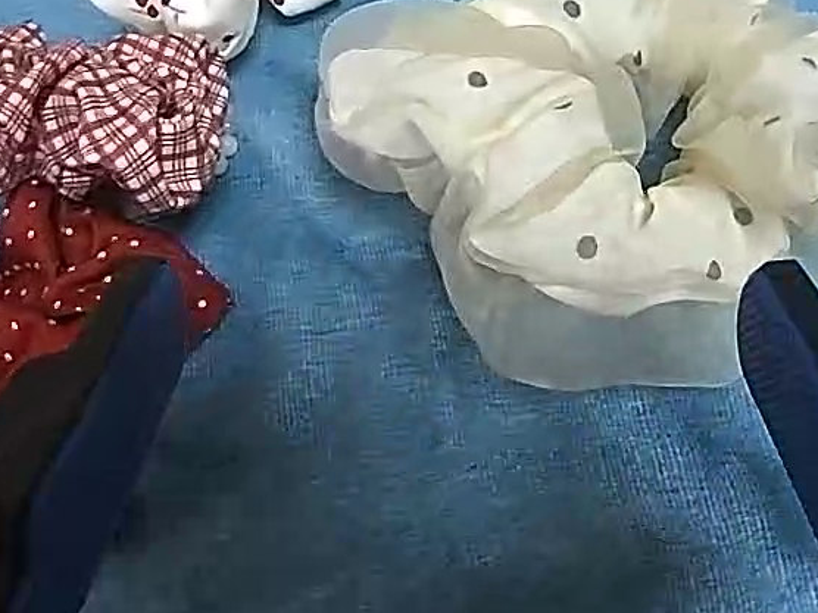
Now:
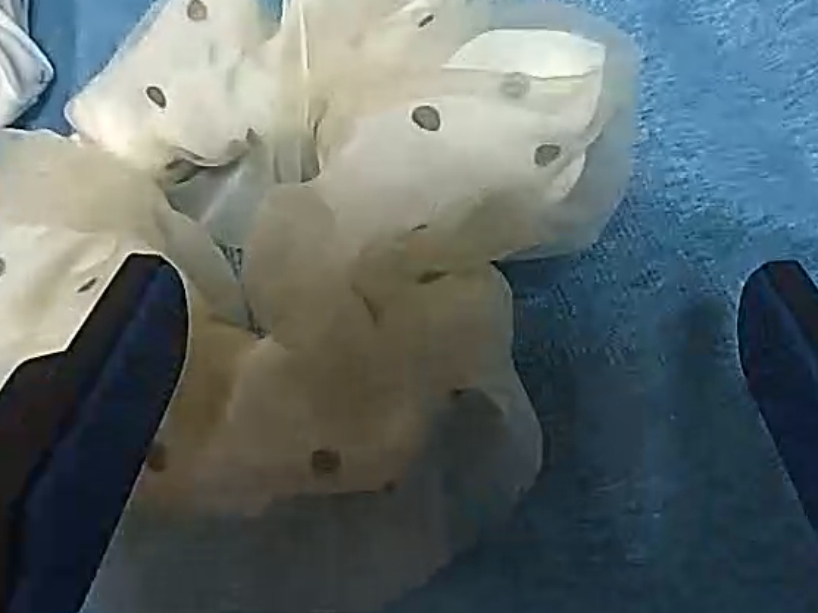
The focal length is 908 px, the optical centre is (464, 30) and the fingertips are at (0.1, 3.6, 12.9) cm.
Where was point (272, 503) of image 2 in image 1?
[663, 302]
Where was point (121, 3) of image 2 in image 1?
out of view
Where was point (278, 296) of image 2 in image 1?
[690, 154]
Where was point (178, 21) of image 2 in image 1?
out of view
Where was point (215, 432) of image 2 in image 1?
[642, 233]
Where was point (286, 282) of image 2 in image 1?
[709, 144]
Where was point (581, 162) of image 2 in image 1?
out of view
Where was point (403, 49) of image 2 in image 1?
[743, 31]
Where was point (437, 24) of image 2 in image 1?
[764, 22]
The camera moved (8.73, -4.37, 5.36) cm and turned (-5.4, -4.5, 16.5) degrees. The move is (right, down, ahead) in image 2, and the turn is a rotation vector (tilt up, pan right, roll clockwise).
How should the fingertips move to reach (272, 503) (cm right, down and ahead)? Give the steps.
In image 1: (663, 302)
Lens distortion: too large to triangulate
Depth ≈ 11.1 cm
Right of the camera ≈ -2.6 cm
Down from the camera ≈ 6.5 cm
From the fingertips = (right, down, depth) − fingertips = (-2.6, 6.5, 11.1) − (0.1, 3.6, 12.9) = (-2.7, 2.9, -1.8) cm
Would the fingertips close on that exact spot? no
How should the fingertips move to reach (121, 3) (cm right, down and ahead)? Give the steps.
In image 1: out of view, so can't triangulate
Depth ≈ 22.1 cm
Right of the camera ≈ -8.8 cm
Down from the camera ≈ -0.7 cm
From the fingertips = (right, down, depth) − fingertips = (-8.8, -0.7, 22.1) − (0.1, 3.6, 12.9) = (-8.9, -4.3, 9.2) cm
Would the fingertips close on that exact spot? no
